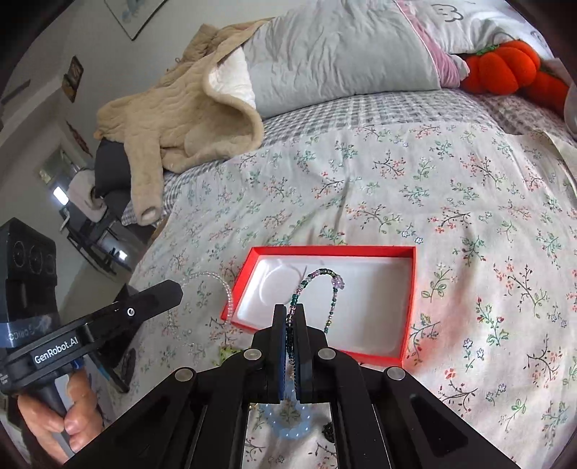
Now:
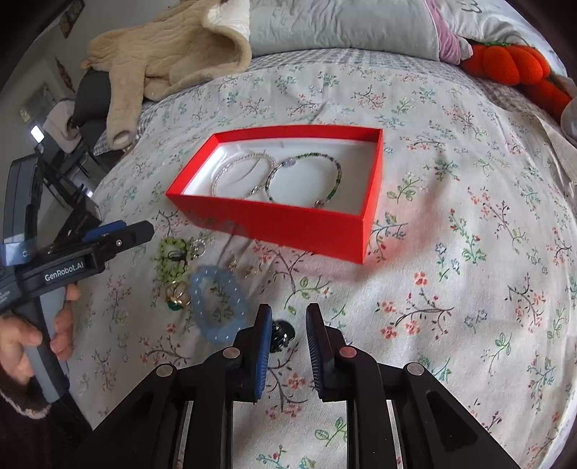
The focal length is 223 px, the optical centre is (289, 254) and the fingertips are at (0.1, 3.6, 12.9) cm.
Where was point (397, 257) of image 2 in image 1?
[431, 358]
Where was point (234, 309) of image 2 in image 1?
[301, 413]
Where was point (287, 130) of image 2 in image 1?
[326, 249]
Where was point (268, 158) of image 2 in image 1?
[311, 276]
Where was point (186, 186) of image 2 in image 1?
[238, 307]
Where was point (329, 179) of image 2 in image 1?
[372, 302]
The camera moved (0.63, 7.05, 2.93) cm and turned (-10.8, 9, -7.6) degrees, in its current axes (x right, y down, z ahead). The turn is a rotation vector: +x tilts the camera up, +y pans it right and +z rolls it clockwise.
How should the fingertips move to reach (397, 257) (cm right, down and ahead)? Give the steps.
In image 1: (431, 358)
Lens distortion: too large to triangulate
Depth ≈ 14.9 cm
Right of the camera ≈ 7.8 cm
Down from the camera ≈ 0.3 cm
From the fingertips = (right, down, depth) - fingertips = (7.8, 0.3, 14.9) - (0.1, 3.6, 12.9) = (7.7, -3.3, 2.0) cm
Would the fingertips close on that exact spot? no
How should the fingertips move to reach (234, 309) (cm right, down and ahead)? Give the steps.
In image 1: (301, 413)
Lens distortion: too large to triangulate
Depth ≈ 16.3 cm
Right of the camera ≈ -4.2 cm
Down from the camera ≈ 4.2 cm
From the fingertips = (right, down, depth) - fingertips = (-4.2, 4.2, 16.3) - (0.1, 3.6, 12.9) = (-4.3, 0.6, 3.4) cm
Would the fingertips close on that exact spot? no
